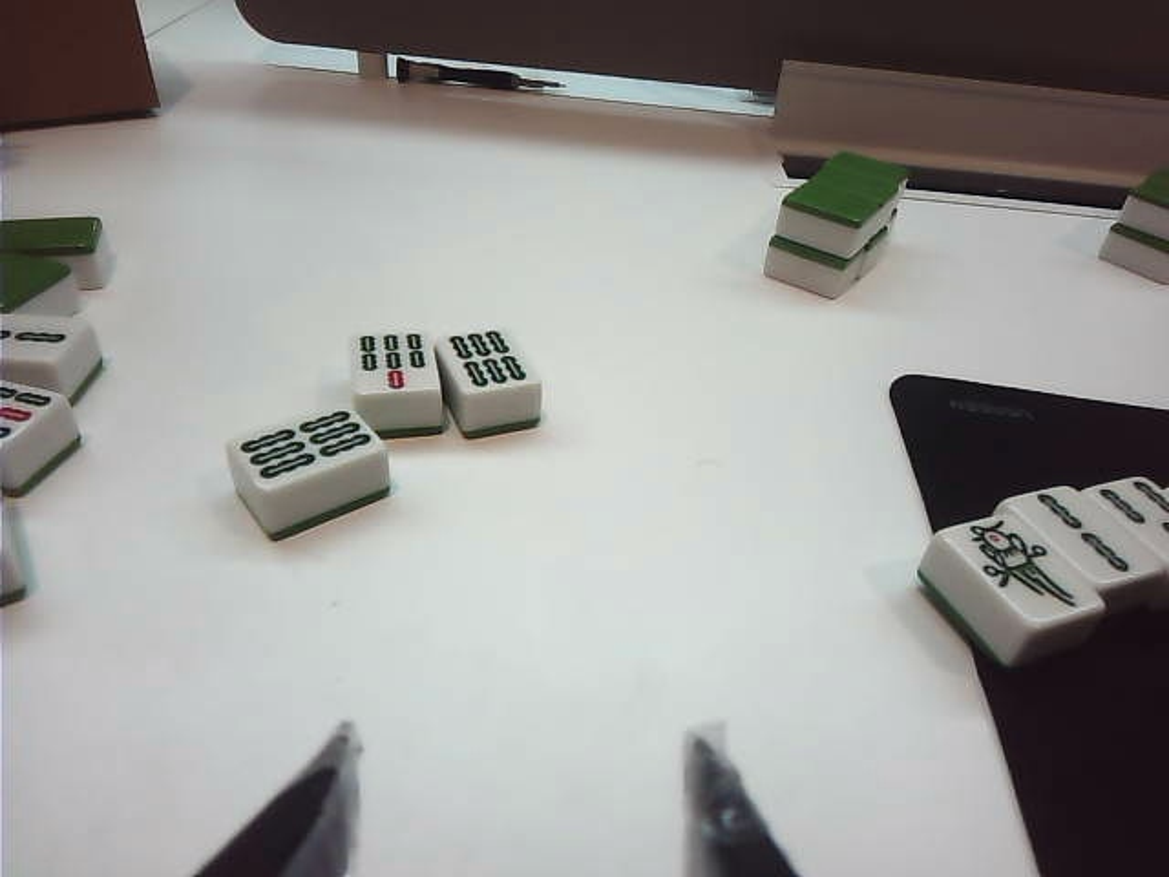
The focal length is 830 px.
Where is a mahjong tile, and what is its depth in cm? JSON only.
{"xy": [305, 470], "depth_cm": 26.7}
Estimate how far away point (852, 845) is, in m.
0.21
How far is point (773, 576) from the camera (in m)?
0.28
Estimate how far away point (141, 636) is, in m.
0.24
